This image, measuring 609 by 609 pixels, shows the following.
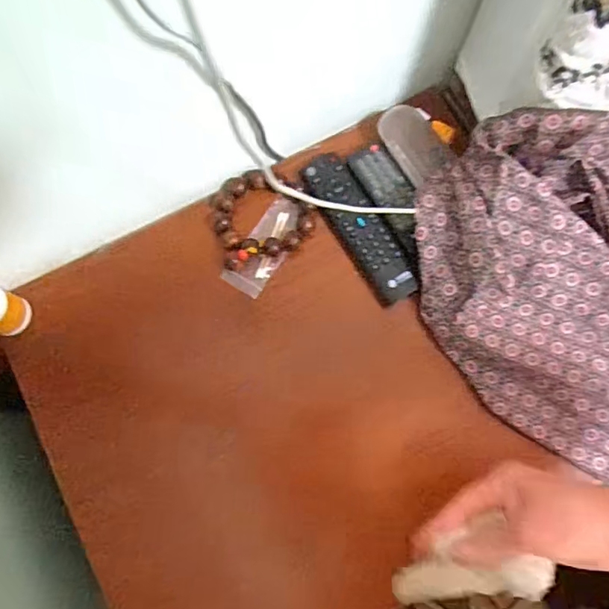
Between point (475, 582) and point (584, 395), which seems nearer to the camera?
point (475, 582)

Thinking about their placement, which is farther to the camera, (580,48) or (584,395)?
(584,395)

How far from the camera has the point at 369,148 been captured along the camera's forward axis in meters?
0.500

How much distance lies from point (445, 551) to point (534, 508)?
0.233 feet

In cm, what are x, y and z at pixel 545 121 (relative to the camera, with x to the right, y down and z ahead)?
(18.6, -14.1, 39.1)

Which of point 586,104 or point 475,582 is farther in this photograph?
point 586,104

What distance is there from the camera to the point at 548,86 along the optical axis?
0.395 meters

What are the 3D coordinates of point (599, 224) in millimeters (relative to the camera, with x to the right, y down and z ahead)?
(254, -69, 437)

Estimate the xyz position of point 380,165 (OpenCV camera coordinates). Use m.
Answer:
(0.074, -0.136, 0.495)

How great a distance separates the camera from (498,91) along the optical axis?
1.447ft

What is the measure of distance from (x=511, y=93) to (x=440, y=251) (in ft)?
0.472

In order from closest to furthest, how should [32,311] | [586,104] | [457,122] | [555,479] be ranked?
1. [555,479]
2. [586,104]
3. [32,311]
4. [457,122]

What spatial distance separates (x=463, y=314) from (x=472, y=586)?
20.9 cm

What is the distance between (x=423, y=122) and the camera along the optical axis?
503 mm

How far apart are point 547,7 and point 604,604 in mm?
787

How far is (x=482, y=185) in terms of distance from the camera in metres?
0.424

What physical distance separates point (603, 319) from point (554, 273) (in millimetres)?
57

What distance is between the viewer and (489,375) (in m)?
0.452

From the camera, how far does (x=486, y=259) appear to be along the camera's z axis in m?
0.419

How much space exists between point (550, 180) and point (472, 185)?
0.080 meters

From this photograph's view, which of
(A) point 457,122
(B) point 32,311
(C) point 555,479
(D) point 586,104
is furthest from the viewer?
(A) point 457,122

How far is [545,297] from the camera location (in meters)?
0.441

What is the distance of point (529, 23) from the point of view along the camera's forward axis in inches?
14.92
